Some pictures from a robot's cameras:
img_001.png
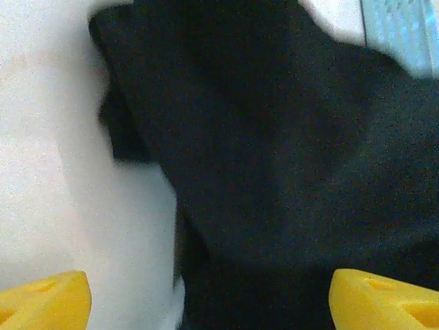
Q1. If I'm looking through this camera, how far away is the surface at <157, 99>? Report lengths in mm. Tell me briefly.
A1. 124mm, roughly.

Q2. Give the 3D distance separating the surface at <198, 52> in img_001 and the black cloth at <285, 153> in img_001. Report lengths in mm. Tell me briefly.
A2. About 51mm.

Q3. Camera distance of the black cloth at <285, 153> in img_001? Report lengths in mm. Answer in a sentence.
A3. The depth is 115mm.

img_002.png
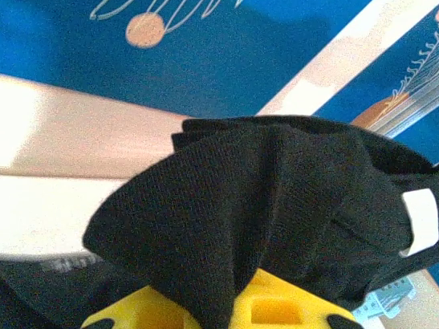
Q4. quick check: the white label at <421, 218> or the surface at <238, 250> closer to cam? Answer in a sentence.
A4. It looks like the surface at <238, 250> is nearer.

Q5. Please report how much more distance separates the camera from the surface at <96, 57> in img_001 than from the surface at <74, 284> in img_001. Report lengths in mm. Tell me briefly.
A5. Roughly 58mm.

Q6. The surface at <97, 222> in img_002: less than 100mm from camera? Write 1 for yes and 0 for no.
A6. 1

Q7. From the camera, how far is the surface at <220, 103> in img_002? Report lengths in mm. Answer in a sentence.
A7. It's roughly 417mm from the lens.

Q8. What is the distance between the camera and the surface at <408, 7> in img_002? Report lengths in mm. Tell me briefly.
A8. 409mm.

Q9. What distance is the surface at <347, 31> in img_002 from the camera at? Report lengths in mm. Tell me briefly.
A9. 400mm from the camera.

